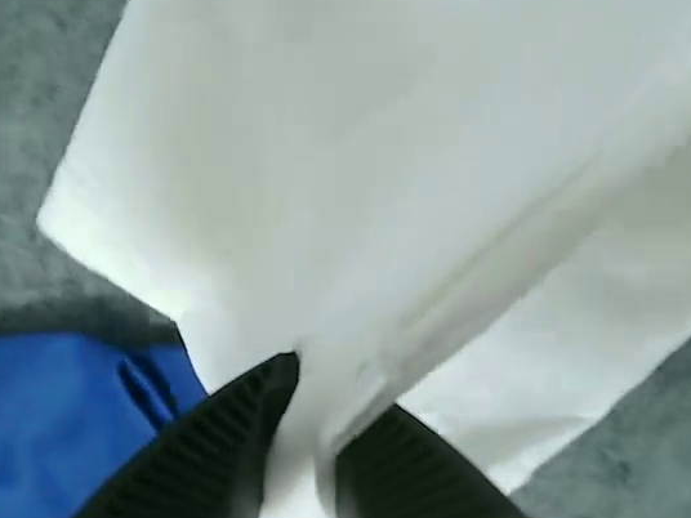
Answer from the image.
- For this photo, is the spot at (22, 193) or the spot at (333, 72) closer to the camera?
- The spot at (333, 72).
- At what distance from the camera does the spot at (147, 517) appear, in mm? Roughly is fine. Write numbers in words.
- Eighty-two millimetres.
- Work out how far the spot at (81, 500) is from the camera's viewpoint. In mm, please. Roughly is fine. Write numbers in words.
- One hundred ninety-one millimetres.
- In this picture, how far from the camera is the spot at (9, 44), in mm? Roughly is fine. Write numbers in words.
- One hundred sixty millimetres.
- i need the depth for the spot at (125, 84)
In mm, please. Roughly is fine. Write numbers in words.
- One hundred fifty-four millimetres.
- The spot at (147, 517) is how far from the spot at (125, 84), in mm? Roughly is fine. Write numbers in words.
- One hundred thirteen millimetres.
